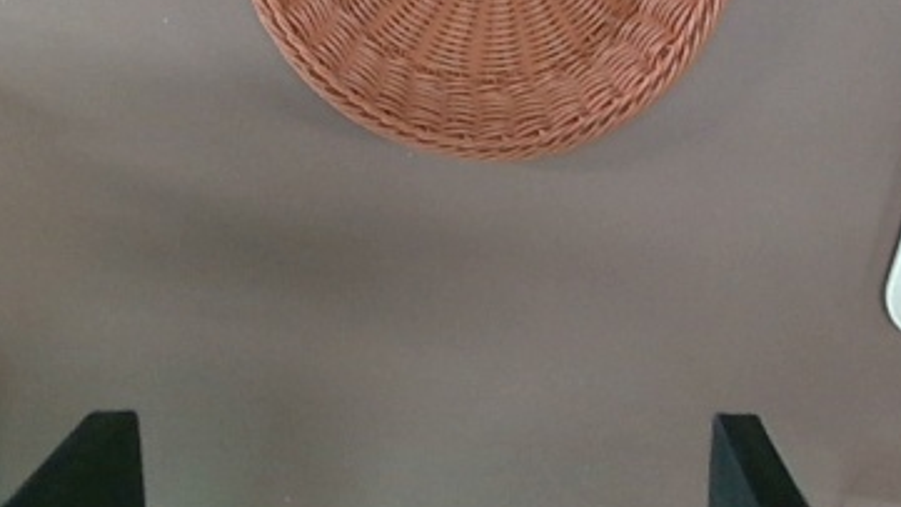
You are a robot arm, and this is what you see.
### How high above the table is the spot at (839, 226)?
0.0 cm

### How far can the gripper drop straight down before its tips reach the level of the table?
47.5 cm

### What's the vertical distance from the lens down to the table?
62.2 cm

